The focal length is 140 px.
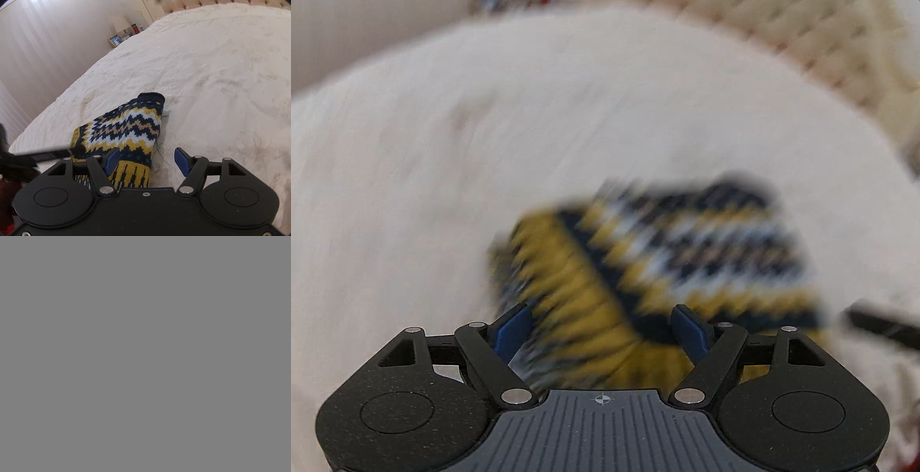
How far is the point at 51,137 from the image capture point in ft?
1.422

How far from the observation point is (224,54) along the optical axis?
1.012 feet

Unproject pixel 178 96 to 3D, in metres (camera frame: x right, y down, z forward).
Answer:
(0.063, -0.053, 0.274)

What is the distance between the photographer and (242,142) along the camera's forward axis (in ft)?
0.500

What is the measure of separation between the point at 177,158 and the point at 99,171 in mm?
72

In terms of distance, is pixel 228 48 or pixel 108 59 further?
pixel 108 59

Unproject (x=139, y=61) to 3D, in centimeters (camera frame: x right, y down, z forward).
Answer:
(-3.4, -24.4, 51.4)

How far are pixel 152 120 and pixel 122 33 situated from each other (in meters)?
1.691

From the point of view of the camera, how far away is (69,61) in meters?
1.214

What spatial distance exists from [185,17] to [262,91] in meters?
0.817

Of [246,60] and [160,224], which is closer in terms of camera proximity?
[160,224]

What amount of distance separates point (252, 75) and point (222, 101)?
113mm

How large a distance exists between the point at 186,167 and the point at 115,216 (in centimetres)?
6.8

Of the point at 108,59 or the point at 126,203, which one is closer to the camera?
the point at 126,203

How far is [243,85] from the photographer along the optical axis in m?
0.212

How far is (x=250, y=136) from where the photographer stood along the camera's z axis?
0.494 ft

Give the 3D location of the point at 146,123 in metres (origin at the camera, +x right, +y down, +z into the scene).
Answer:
(-0.002, 0.004, 0.207)

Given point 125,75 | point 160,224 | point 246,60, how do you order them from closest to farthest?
point 160,224 → point 246,60 → point 125,75

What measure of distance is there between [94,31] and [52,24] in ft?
1.802

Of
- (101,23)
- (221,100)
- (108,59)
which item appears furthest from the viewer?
(101,23)

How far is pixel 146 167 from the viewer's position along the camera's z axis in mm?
170

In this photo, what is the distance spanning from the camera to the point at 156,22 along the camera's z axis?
875 mm

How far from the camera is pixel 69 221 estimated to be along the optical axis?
34mm
